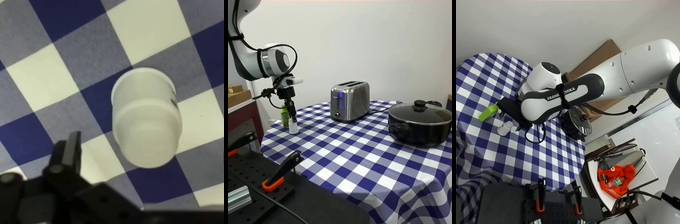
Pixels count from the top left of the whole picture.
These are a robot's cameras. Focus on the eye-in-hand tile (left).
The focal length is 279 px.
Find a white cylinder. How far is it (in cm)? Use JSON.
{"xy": [146, 126], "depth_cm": 14.6}
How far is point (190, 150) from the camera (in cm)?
22.4
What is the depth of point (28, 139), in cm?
24.3
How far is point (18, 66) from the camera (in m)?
0.21
